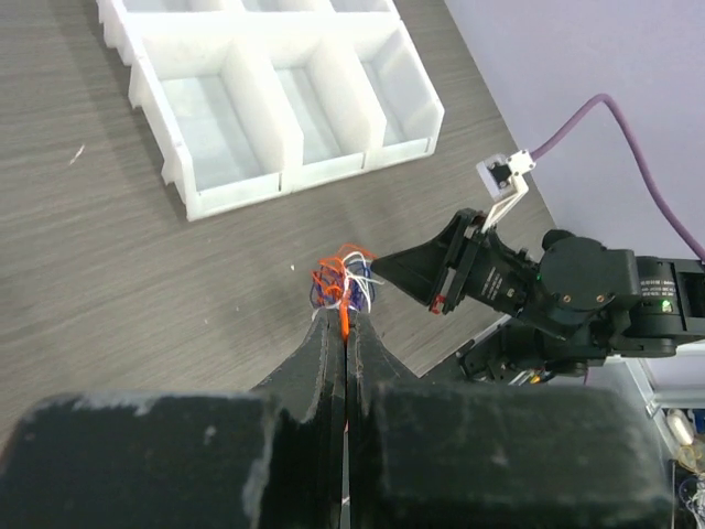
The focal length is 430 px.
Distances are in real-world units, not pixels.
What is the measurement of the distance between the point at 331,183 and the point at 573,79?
0.472 meters

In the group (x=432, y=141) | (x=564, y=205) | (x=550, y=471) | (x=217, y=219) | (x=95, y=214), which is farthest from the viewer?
(x=564, y=205)

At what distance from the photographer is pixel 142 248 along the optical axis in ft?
1.378

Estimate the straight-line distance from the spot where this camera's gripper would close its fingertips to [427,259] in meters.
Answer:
0.292

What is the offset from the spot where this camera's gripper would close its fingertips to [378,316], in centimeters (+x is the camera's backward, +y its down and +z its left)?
(-38.8, 4.3, -3.4)

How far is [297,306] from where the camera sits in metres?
0.486

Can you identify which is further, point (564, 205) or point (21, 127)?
point (564, 205)

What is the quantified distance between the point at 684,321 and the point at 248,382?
39.0 cm

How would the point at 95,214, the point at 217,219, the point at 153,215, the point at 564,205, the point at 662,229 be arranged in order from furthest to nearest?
the point at 564,205
the point at 662,229
the point at 217,219
the point at 153,215
the point at 95,214

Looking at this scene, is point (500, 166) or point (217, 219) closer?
point (500, 166)

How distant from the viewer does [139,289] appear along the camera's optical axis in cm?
40.9

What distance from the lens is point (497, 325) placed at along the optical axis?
2.083ft

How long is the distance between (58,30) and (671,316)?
62.8 centimetres

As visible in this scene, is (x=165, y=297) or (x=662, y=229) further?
(x=662, y=229)

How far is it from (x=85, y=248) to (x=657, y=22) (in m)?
0.786

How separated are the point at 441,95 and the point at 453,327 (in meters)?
0.387

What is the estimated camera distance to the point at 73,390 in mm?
363

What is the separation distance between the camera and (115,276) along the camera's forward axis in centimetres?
40.1

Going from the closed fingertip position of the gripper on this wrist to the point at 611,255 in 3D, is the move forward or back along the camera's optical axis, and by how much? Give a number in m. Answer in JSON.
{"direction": "forward", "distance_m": 0.164}

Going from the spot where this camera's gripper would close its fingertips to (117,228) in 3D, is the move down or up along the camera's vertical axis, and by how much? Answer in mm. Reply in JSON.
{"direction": "up", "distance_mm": 55}

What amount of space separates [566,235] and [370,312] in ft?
0.838

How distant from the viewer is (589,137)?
0.727m

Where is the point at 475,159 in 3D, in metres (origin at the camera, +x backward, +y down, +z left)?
(-0.714, -0.178, -0.201)

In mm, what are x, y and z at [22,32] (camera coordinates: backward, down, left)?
(-417, -228, 322)

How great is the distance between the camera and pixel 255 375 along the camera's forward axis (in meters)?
0.442

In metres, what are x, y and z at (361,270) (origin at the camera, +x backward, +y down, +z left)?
(-0.539, 0.004, -0.010)

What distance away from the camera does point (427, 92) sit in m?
0.582
